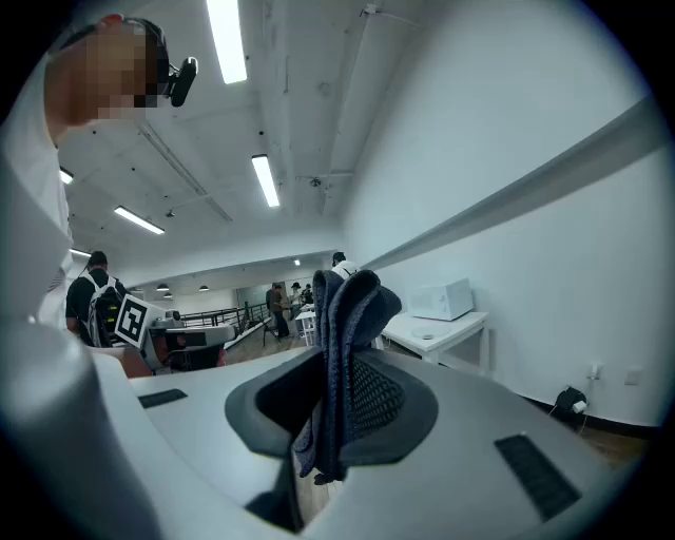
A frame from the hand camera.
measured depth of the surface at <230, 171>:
2.29 m.
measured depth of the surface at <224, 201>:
2.98 m.
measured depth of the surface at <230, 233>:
3.62 m.
